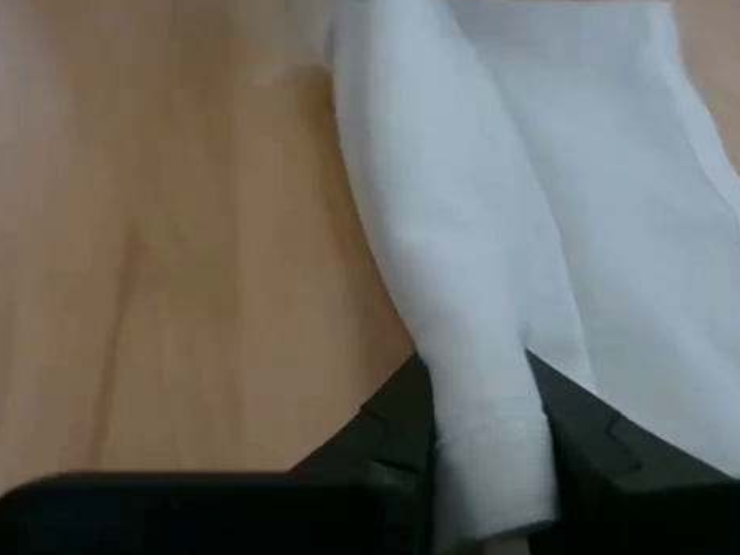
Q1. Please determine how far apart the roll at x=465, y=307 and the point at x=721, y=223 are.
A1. approx 9.0cm

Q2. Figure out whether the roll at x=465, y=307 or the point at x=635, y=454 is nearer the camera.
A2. I'd say the point at x=635, y=454.

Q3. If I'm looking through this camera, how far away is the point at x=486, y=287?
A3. Roughly 11.2cm from the viewpoint.

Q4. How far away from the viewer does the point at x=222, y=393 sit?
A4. Estimated at 10.5cm.

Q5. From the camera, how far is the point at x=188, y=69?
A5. Somewhere near 17.2cm.

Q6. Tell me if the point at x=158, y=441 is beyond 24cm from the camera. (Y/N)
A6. N.

